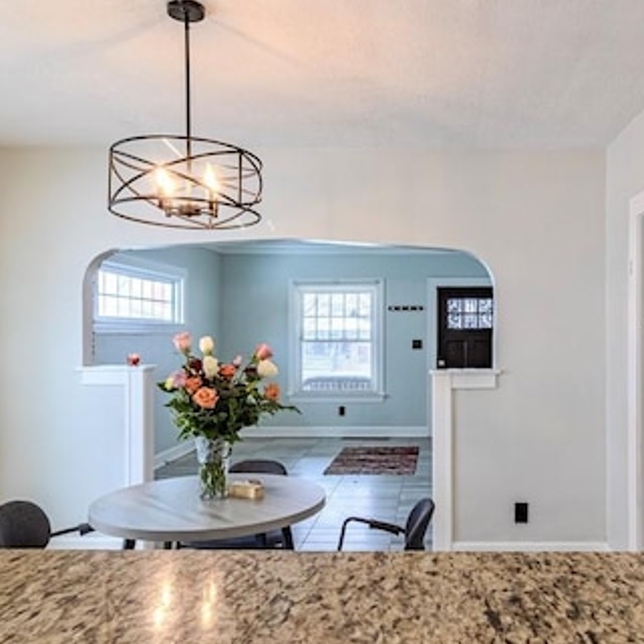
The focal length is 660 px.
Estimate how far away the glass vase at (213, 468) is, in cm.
281.8
